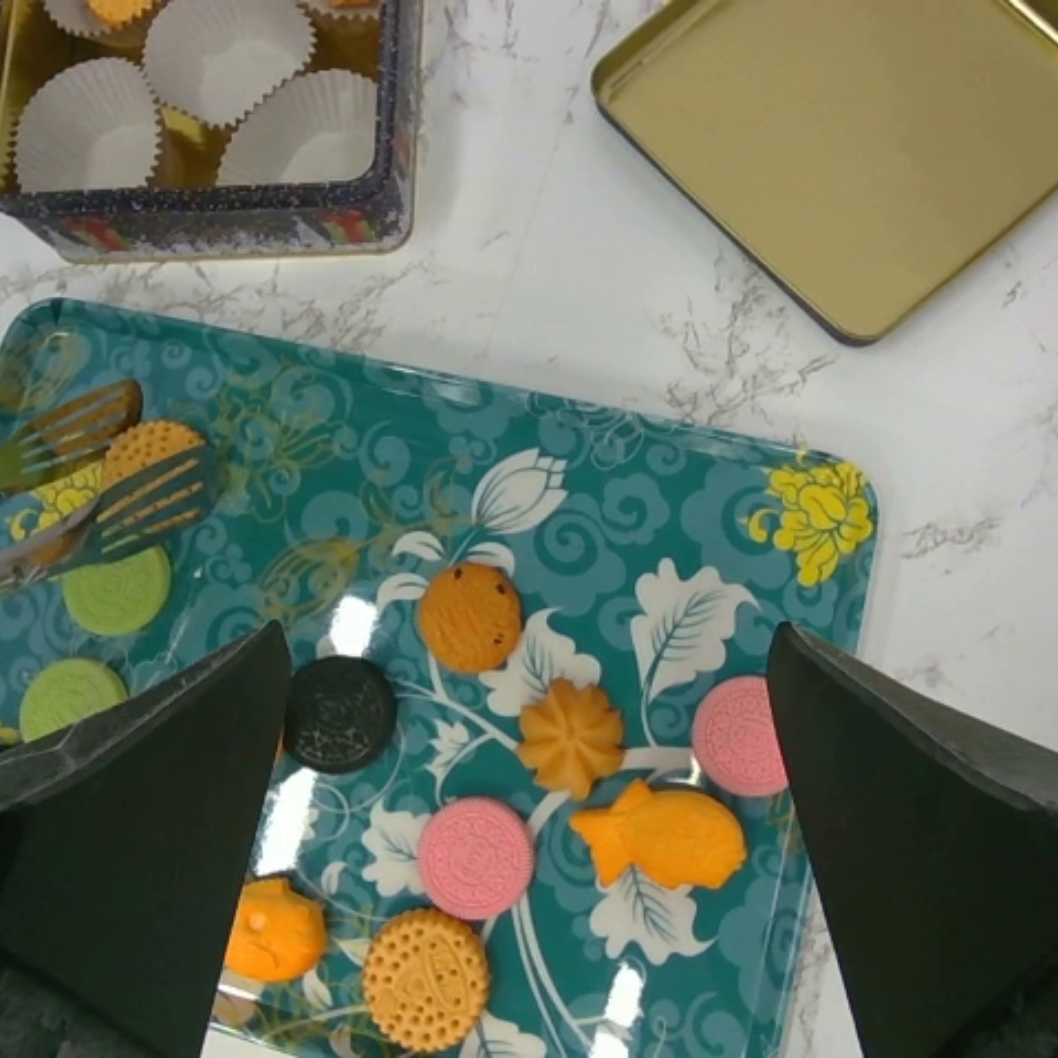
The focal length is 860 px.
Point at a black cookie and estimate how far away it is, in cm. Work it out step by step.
Pixel: (340, 721)
Opposite edges: (340, 657), (340, 772)
Span in pixels = 772 - 657 = 115 px
True span ≈ 4.3 cm
Distance from the camera = focal length · true span / span in pixels = 860 · 4.3 / 115 = 32.2 cm
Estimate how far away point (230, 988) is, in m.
0.332
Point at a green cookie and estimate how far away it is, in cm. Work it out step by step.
Pixel: (113, 596)
Opposite edges: (70, 610), (171, 581)
Span in pixels = √((171 - 70)² + (610 - 581)²) = 105 px
True span ≈ 4.5 cm
Distance from the camera = focal length · true span / span in pixels = 860 · 4.5 / 105 = 36.9 cm
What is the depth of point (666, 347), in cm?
36.3
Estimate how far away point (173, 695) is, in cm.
11.2
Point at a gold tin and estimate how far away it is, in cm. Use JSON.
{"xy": [862, 142], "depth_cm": 36.9}
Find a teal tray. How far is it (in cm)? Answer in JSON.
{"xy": [657, 541], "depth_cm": 34.6}
